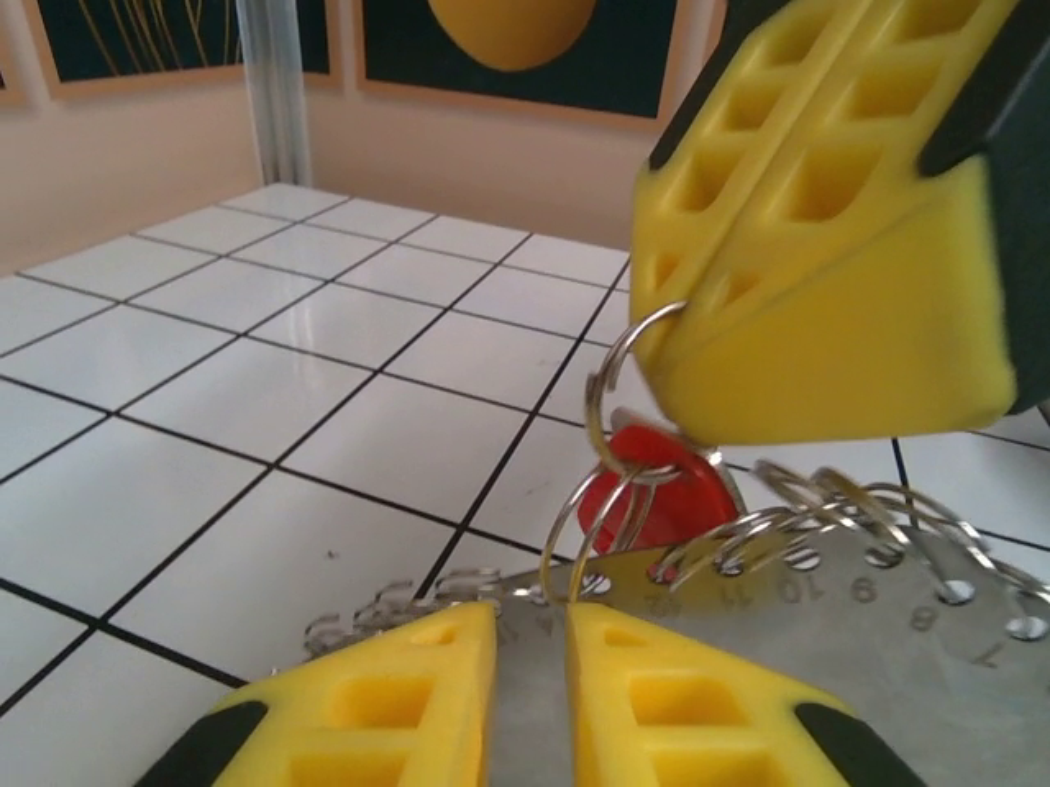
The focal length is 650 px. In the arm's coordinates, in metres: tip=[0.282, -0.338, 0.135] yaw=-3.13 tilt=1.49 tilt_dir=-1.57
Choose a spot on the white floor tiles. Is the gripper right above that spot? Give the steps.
White floor tiles: pixel (246, 425)
Where the gripper would land: below the image
Error right in the image ≈ -0.138 m
Error up in the image ≈ 0.222 m
Image right, in the arm's axes = (cos(yaw), sin(yaw)) = (cos(-3.13), sin(-3.13)) = (-1.000, -0.012)
Image up, in the arm's axes = (-sin(yaw), cos(yaw)) = (0.012, -1.000)
Move = error right * image right + error up * image up = -0.138 * (-1.000, -0.012) + 0.222 * (0.012, -1.000) = (0.141, -0.220) m
Target = tip + move = (0.282, -0.338) + (0.141, -0.220) = (0.423, -0.558) m
Distance to move = sqrt(0.141^2 + (-0.220)^2) = 0.261 m
Lined up (within 0.02 m)? 0.261 >= 0.02, so no
